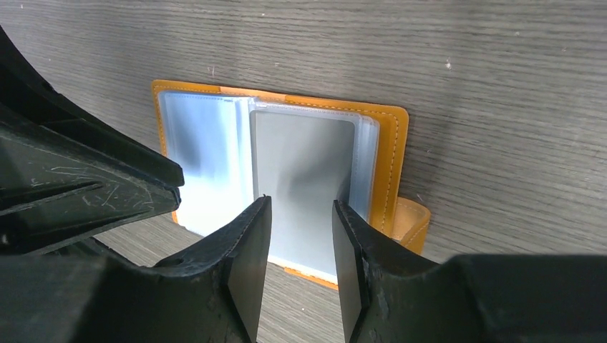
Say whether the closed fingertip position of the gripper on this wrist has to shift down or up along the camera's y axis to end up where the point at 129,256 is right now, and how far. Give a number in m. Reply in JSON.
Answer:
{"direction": "down", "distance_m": 0.064}

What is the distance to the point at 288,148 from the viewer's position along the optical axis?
15.5 centimetres

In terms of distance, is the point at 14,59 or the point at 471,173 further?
the point at 14,59

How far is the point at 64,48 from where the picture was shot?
241 mm

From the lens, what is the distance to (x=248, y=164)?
0.171 m

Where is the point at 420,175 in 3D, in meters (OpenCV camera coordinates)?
(0.050, 0.001, 0.134)

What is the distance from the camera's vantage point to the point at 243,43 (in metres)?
0.158

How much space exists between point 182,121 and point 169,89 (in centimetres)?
2.3

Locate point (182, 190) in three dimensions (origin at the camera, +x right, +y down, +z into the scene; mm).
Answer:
(-83, 12, 209)

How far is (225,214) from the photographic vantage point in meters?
0.196

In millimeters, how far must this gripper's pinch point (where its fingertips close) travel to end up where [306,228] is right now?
20

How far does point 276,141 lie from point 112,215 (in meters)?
0.093

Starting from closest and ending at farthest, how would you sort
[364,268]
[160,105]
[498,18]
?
1. [364,268]
2. [498,18]
3. [160,105]

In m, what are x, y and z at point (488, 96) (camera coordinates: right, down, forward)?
(0.067, -0.028, 0.113)

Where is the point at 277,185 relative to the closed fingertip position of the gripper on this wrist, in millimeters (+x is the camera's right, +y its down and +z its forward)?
(-12, -10, 16)

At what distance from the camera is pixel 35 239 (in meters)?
0.146

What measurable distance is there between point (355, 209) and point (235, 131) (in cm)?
7.6

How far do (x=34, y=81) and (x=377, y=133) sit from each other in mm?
167

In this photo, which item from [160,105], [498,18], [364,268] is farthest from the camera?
[160,105]

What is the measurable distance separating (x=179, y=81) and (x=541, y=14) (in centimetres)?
17.6

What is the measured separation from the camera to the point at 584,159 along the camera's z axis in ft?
0.344

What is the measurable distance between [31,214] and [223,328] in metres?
0.136

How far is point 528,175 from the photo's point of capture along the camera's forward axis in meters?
0.114

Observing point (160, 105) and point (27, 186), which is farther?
point (160, 105)

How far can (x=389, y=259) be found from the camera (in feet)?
0.253

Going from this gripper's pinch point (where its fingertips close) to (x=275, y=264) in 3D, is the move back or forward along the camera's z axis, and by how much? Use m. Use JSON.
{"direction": "forward", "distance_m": 0.039}

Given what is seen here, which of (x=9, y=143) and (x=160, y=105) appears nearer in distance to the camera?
(x=9, y=143)
